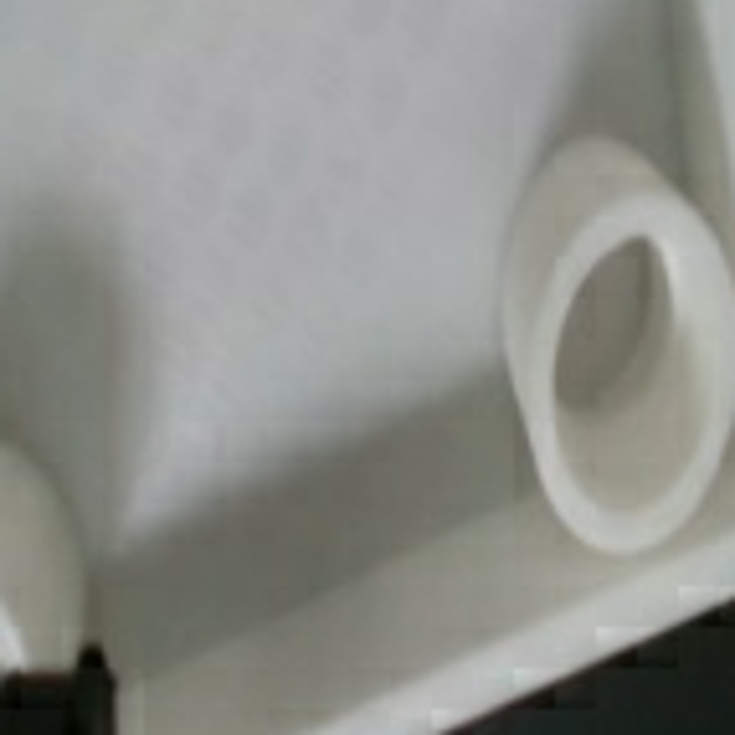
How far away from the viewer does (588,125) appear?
0.459 ft

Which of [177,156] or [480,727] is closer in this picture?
[177,156]

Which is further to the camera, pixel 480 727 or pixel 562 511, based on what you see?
pixel 480 727

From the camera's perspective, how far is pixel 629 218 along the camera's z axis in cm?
11.7

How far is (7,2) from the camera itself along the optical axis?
0.436ft

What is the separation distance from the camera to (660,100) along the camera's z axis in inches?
5.47

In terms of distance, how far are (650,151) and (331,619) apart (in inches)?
2.90

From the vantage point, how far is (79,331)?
0.144 metres

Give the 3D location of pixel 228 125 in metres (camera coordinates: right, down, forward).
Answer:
(-0.024, -0.023, 0.138)

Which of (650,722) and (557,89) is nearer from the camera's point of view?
(557,89)

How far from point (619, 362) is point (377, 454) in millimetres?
45

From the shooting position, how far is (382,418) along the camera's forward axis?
0.149 metres

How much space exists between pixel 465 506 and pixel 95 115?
0.076 metres

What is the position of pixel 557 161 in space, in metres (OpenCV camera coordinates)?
(0.033, -0.020, 0.138)

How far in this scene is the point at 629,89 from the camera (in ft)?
0.455

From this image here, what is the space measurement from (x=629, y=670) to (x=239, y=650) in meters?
0.079

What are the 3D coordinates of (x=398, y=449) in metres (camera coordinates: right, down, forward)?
(0.006, 0.009, 0.150)

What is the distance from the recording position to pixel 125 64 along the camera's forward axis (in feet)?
0.444

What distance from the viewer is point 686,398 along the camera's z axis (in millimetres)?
129

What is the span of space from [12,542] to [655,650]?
12.2 cm

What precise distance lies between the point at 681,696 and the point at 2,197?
0.142 meters
